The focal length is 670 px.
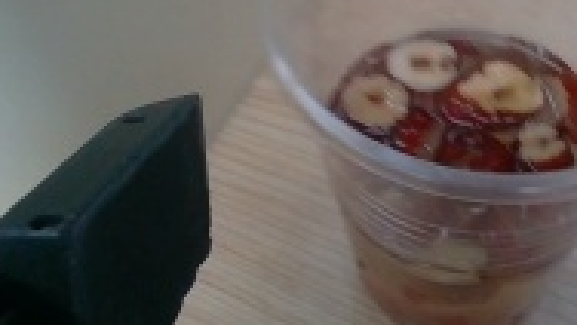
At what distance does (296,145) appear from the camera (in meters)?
0.198

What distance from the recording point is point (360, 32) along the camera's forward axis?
0.138 meters

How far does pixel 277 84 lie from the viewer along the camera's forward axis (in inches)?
8.30

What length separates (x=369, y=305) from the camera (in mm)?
168

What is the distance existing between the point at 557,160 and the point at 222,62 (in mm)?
101

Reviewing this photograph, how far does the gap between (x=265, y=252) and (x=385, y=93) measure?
0.064m

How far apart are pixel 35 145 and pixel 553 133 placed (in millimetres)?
104

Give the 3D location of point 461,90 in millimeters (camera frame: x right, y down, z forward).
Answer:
(36, -15, 134)

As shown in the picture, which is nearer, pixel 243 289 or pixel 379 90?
pixel 379 90

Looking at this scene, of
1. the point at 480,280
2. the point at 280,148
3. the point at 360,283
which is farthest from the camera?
the point at 280,148

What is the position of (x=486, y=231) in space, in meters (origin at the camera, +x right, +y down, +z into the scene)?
(0.031, 0.011, 0.102)

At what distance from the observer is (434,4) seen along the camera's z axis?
5.45 inches

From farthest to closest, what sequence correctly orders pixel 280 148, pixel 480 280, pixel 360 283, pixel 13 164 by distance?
pixel 280 148 → pixel 360 283 → pixel 13 164 → pixel 480 280

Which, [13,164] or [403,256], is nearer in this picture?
[403,256]

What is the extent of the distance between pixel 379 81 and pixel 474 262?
1.76 inches

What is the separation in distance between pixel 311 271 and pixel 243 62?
6.6 centimetres

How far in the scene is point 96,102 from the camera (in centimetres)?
14.5

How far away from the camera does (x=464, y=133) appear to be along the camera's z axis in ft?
0.422

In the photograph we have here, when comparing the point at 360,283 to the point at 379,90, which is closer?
the point at 379,90

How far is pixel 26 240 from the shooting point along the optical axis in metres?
0.068

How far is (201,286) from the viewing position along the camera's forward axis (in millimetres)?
179

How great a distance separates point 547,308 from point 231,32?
11.1cm

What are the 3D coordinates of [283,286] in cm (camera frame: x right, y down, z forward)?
(0.0, 3.1, 17.5)
